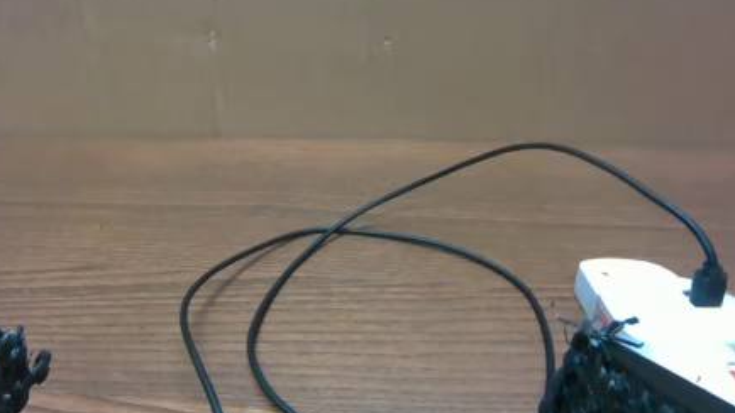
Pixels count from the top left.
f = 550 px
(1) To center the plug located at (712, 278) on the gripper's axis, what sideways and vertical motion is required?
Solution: right 0.208 m / down 0.100 m
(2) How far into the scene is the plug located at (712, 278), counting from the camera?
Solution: about 0.275 m
